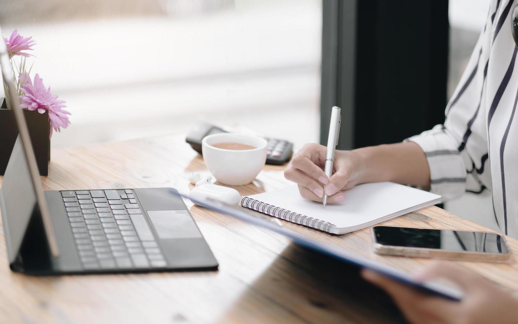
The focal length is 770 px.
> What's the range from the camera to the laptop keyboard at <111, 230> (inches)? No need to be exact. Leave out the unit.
33
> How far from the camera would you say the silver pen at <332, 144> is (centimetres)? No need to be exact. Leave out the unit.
102
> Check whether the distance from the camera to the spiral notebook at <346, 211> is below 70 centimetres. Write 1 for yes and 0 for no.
0
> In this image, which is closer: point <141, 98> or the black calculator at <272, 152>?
black calculator at <272, 152>
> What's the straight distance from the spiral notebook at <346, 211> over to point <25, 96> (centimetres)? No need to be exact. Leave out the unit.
47
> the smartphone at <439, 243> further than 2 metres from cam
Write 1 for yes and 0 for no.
0
